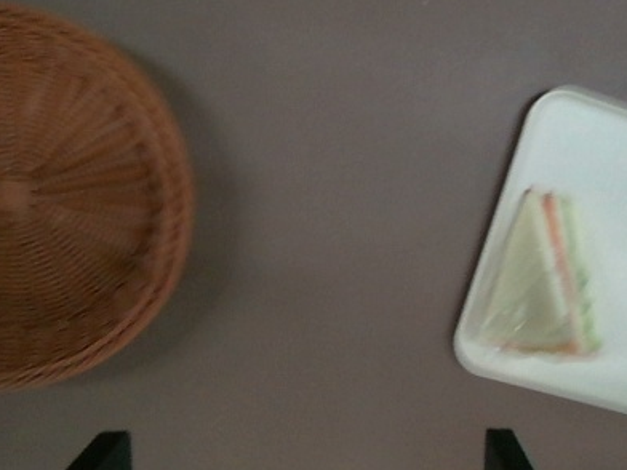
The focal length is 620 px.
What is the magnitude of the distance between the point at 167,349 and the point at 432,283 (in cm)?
23.9

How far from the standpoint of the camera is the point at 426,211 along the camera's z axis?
53.9 cm

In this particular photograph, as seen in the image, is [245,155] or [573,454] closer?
[245,155]

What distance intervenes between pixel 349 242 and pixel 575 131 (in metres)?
0.222

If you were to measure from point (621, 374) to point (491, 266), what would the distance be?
16.5 cm

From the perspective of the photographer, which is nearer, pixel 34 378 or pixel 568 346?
pixel 34 378

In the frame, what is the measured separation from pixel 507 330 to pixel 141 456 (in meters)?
0.345

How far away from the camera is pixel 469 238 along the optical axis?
542 mm

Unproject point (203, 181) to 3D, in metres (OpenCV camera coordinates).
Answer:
(-0.091, -0.046, 0.540)

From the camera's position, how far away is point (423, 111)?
52.2 centimetres

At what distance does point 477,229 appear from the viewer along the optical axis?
54.0 centimetres

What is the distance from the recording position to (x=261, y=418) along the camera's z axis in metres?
0.580

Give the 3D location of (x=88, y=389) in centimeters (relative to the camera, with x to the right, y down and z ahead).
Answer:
(-19.2, 13.2, 57.8)

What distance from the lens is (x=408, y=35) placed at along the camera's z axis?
51.1 cm

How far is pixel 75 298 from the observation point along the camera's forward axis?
0.547m

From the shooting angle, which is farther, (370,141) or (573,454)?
(573,454)

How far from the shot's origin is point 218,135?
532mm

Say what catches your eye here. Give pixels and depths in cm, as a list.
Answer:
- whole bowl [15, 194]: 53.2 cm
